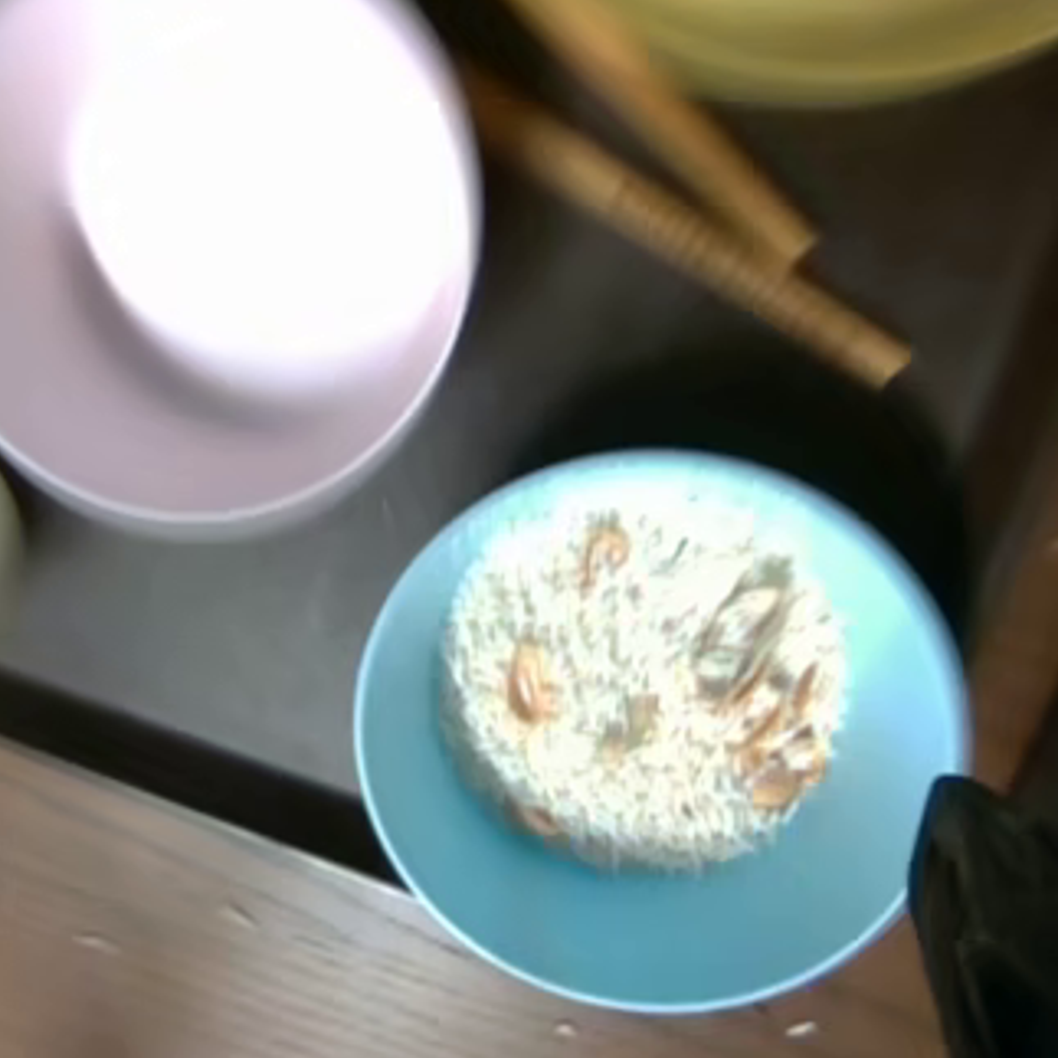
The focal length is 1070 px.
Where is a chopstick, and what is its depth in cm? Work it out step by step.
Location: (558, 155)
Opposite edges: (467, 96), (893, 373)
Size in pixels = √((893 − 467)² + (373 − 96)²) = 508 px
Actual size ≈ 11.3 cm
Depth = focal length × actual size ÷ size in pixels = 1070 × 11.3 ÷ 508 = 23.8 cm
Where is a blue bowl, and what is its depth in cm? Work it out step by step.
Location: (640, 941)
Opposite edges: (541, 987), (765, 473)
Size in pixels = √((765 − 541)² + (987 − 473)²) = 561 px
Actual size ≈ 12.1 cm
Depth = focal length × actual size ÷ size in pixels = 1070 × 12.1 ÷ 561 = 23.1 cm
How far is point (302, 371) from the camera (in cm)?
25.2
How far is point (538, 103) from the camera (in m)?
0.238
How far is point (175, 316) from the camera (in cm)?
25.5
